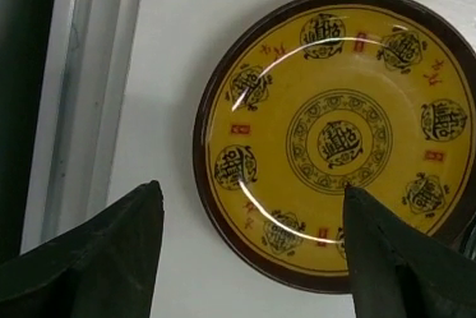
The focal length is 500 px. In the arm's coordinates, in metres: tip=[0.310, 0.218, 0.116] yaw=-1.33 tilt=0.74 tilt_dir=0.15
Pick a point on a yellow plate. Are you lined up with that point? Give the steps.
Yellow plate: pixel (351, 87)
Where the gripper would land if it went straight down: (246, 147)
Offset right in the picture ≈ 0.052 m
Offset up in the picture ≈ 0.028 m
Picture right, in the arm's axes = (cos(yaw), sin(yaw)) = (cos(-1.33), sin(-1.33)) = (0.238, -0.971)
Picture up, in the arm's axes = (-sin(yaw), cos(yaw)) = (0.971, 0.238)
Move = offset right * picture right + offset up * picture up = 0.052 * (0.238, -0.971) + 0.028 * (0.971, 0.238) = (0.040, -0.044) m
Target = tip + move = (0.310, 0.218) + (0.040, -0.044) = (0.350, 0.174) m
Distance to move = sqrt(0.040^2 + (-0.044)^2) = 0.059 m
Lined up (within 0.02 m)? 0.059 >= 0.02, so no
